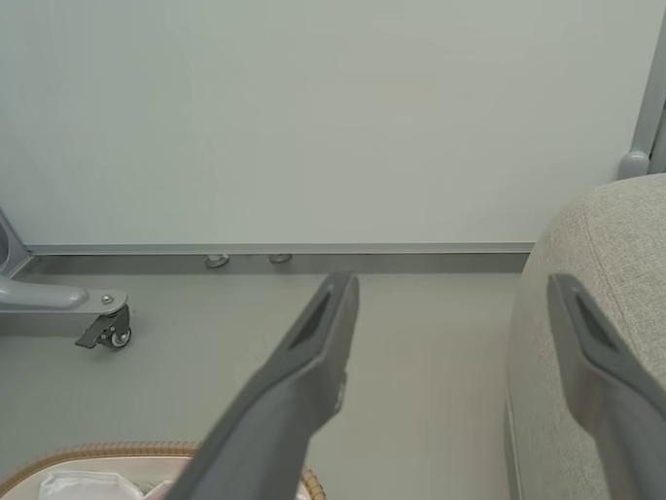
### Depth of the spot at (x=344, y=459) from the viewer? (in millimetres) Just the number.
561

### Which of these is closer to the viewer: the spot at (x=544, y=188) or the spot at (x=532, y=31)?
spot at (x=532, y=31)

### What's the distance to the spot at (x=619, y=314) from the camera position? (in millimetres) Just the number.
259

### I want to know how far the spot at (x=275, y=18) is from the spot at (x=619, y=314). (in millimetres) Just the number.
499

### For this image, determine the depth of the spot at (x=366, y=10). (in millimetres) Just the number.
547

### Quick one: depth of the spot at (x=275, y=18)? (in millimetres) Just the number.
574

